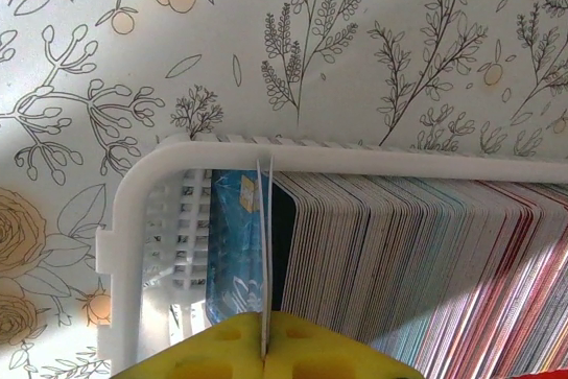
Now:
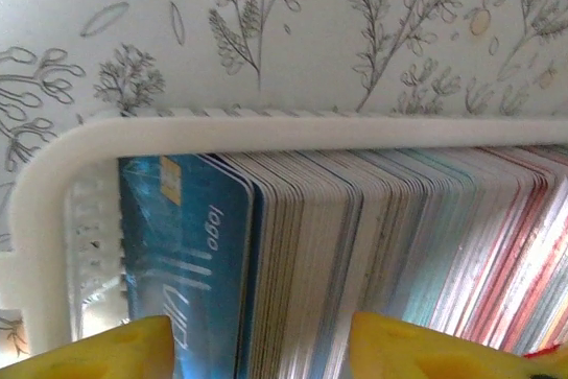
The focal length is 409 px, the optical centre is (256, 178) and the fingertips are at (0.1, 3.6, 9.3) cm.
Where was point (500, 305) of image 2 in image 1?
[496, 320]
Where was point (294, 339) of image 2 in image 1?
[314, 319]
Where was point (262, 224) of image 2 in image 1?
[294, 228]
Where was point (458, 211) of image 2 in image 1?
[451, 231]
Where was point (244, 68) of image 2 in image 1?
[287, 106]
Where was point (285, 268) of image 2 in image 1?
[308, 263]
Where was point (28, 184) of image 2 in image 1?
[128, 183]
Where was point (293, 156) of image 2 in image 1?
[320, 177]
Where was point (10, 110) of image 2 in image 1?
[109, 129]
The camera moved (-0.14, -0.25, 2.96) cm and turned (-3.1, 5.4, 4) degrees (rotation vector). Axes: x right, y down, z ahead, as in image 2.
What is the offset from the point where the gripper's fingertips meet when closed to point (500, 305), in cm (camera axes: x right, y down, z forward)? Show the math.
Same point in image 1: (496, 320)
Lens distortion: small
With the camera's turn undone = (496, 320) rotated by (3.1, -5.4, -4) degrees = (451, 275)
Disparity in x = 451 − 500 = -49 px
Pixels from centre = 451 − 256 = 195 px
Depth = (focal length × move right − pixels from centre × move ahead) / disparity = (409 × (-0.14) − 195 × 2.96) / (-49) = (-57.26 − 577.2) / (-49) = -634.46 / (-49) = 12.9 cm
Right of the camera = (x − centre x) × depth / focal length = (500 − 256) × 12.9 / 409 = 7.7 cm
Down from the camera = (y − centre y) × depth / focal length = (305 − 178) × 12.9 / 409 = 4.0 cm
Offset = (right, down, depth) − fingertips = (7.7, 4.0, 12.9) − (0.1, 3.6, 9.3) = (7.6, 0.4, 3.6) cm
Is that point where the fingertips would close? no
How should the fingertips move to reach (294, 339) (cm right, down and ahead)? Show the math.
Same point in image 1: (314, 319)
Lens distortion: small
With the camera's turn undone = (314, 319) rotated by (3.1, -5.4, -4) degrees = (283, 291)
Disparity in y = 291 − 339 = -48 px
Pixels from centre = 291 − 178 = 113 px
Depth = (focal length × move down − pixels from centre × move ahead) / disparity = (409 × (-0.25) − 113 × 2.96) / (-48) = (-102.25 − 334.48) / (-48) = -436.73 / (-48) = 9.1 cm
Right of the camera = (x − centre x) × depth / focal length = (294 − 256) × 9.1 / 409 = 0.8 cm
Down from the camera = (y − centre y) × depth / focal length = (339 − 178) × 9.1 / 409 = 3.6 cm
Offset = (right, down, depth) − fingertips = (0.8, 3.6, 9.1) − (0.1, 3.6, 9.3) = (0.7, 0.0, -0.2) cm
Is that point where the fingertips would close? yes
